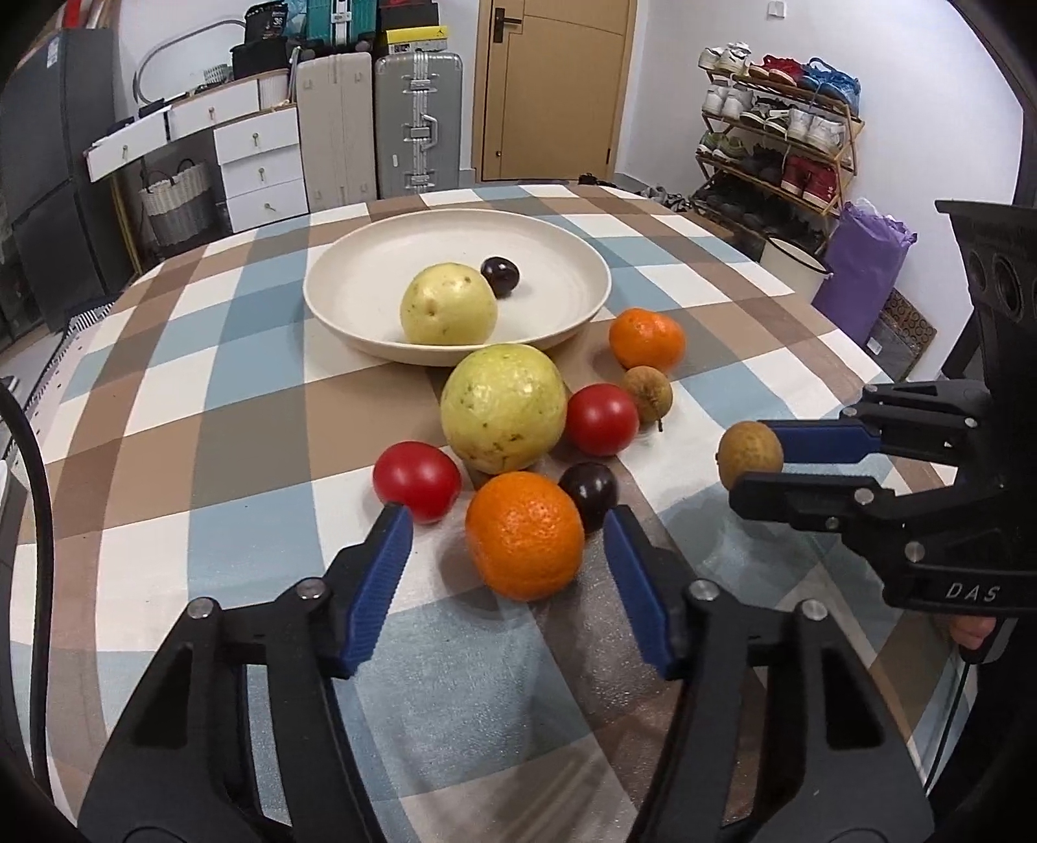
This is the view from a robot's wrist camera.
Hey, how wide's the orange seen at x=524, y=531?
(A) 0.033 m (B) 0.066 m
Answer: A
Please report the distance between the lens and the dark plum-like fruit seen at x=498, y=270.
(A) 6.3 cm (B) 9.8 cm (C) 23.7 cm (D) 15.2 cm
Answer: C
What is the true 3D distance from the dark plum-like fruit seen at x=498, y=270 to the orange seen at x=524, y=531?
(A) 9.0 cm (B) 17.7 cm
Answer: B
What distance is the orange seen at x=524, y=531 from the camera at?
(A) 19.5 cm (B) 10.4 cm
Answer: B
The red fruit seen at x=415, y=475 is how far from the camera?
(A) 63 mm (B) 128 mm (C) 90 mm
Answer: B
